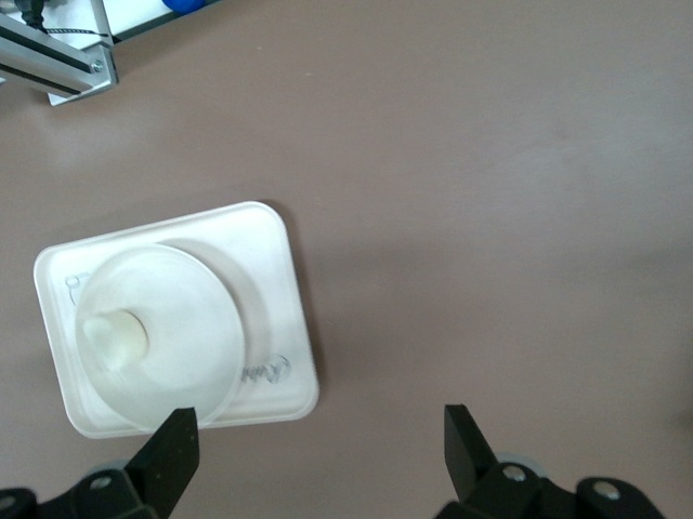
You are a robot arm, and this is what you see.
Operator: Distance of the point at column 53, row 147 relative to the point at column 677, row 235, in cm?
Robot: 61.5 cm
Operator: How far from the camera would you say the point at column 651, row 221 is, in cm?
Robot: 34.2 cm
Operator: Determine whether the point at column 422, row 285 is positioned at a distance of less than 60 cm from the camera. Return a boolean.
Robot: true
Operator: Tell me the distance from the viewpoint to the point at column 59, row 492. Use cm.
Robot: 50.2 cm
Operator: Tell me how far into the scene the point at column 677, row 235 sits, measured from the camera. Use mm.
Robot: 339 mm
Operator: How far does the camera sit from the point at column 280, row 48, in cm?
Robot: 39.5 cm
